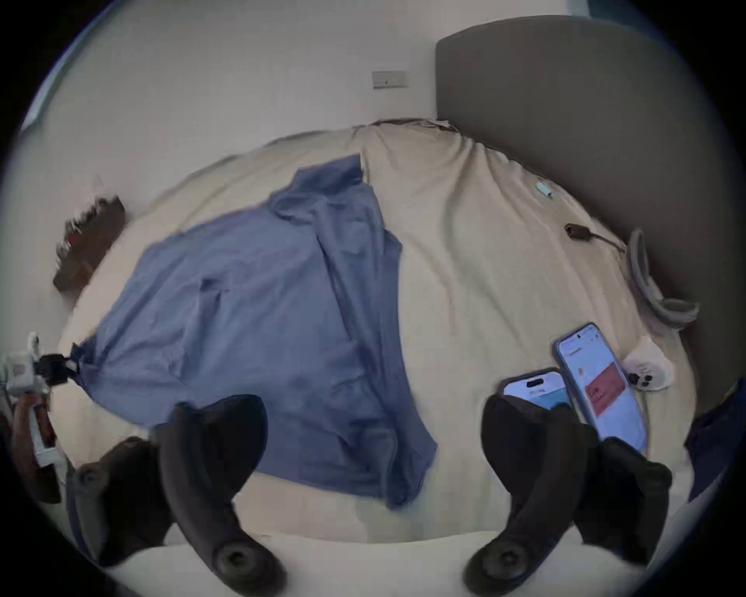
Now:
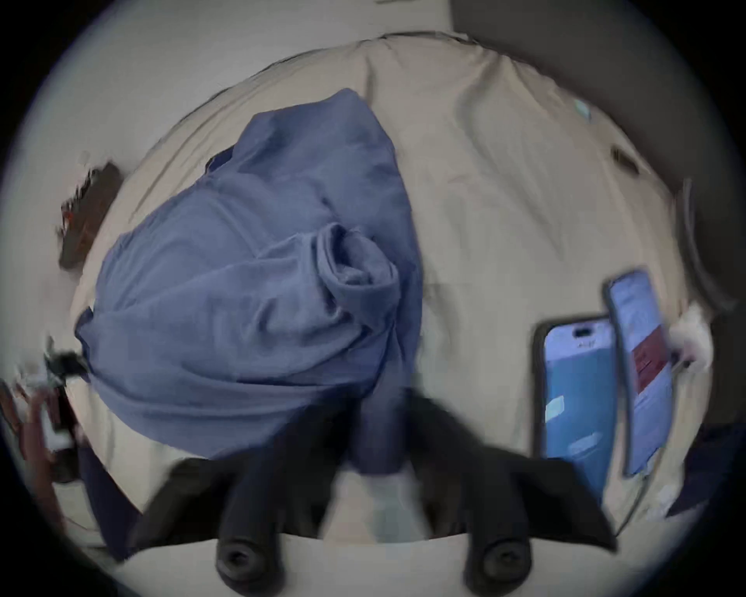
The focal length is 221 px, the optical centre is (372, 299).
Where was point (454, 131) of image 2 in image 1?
[425, 234]
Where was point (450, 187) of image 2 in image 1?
[420, 287]
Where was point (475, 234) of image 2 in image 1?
[439, 324]
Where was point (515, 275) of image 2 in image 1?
[470, 352]
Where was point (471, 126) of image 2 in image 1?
[439, 227]
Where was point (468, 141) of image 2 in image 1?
[436, 242]
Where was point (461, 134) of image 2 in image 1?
[430, 236]
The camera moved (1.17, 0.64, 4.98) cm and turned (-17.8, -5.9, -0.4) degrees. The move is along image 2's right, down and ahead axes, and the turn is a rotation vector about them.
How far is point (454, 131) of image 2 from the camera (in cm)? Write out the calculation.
In image 1: (425, 234)
Lens distortion: too large to triangulate
Depth by eye ≈ 15.5 cm
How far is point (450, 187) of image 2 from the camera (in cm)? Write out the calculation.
In image 1: (420, 287)
Lens distortion: too large to triangulate
Depth by eye ≈ 13.7 cm
